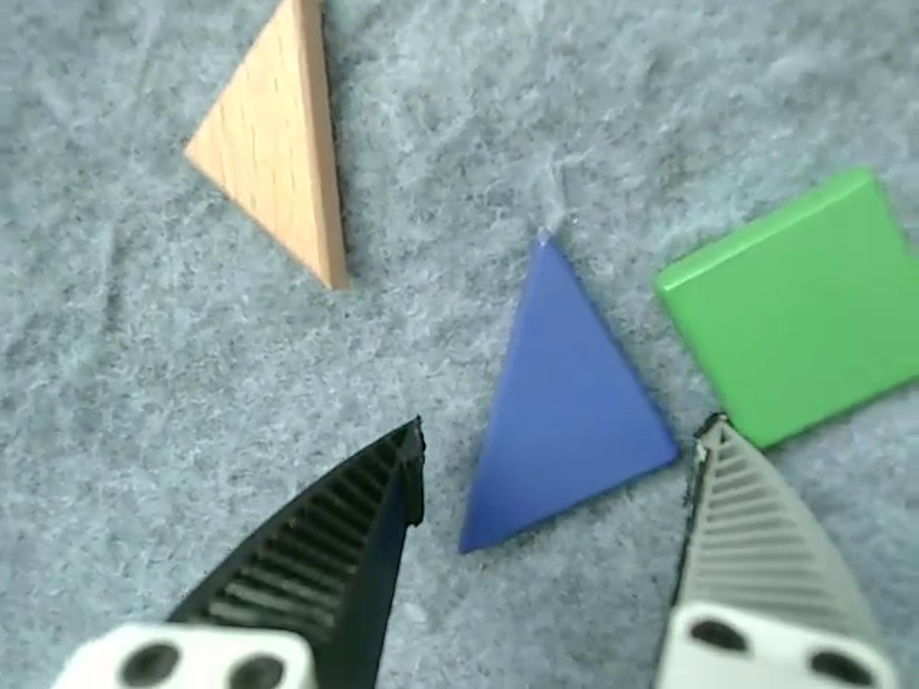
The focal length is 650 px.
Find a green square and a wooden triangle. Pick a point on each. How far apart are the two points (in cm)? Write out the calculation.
Green square: at (797, 323), depth ~ 10.3 cm
Wooden triangle: at (280, 151), depth ~ 10.5 cm
Difference in the image plane ~ 8.7 cm
Depth difference = 10.5 - 10.3 = 0.2 cm
Straight-line distance = sqrt(difference in the image plane**2 + depth difference**2) = sqrt(8.7**2 + 0.2**2) = 8.7 cm
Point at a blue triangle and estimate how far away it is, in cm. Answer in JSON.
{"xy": [567, 416], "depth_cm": 11.7}
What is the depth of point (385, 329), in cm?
12.2
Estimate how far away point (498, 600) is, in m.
0.140
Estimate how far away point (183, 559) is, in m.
0.148
